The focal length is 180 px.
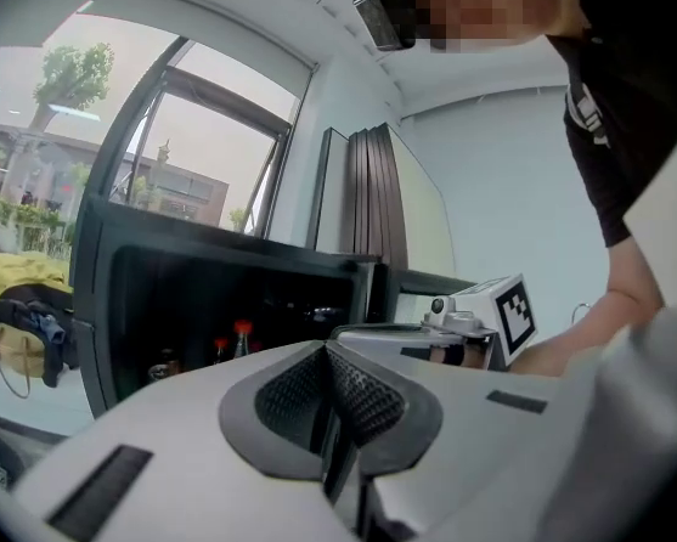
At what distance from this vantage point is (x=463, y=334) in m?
0.146

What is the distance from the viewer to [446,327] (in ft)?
0.547

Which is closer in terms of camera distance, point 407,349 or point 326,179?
point 407,349

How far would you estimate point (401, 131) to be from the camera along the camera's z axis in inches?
61.80

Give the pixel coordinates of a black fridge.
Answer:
(175,301)

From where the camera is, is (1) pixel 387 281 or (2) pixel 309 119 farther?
(2) pixel 309 119

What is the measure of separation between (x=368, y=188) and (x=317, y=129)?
49.6 centimetres

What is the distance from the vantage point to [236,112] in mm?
774

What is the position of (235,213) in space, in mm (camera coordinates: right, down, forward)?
(-621, -344, 969)

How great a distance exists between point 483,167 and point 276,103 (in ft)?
5.335

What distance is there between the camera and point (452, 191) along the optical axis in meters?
1.297

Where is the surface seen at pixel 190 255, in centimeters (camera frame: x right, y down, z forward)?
(-13.5, -1.2, 13.7)

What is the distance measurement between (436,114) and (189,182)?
2192 mm

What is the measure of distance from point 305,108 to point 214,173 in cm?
74.1

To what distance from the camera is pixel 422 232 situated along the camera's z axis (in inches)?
31.31

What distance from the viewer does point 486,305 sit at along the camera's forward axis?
14.1cm

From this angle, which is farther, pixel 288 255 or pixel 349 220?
pixel 349 220

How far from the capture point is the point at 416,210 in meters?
0.782
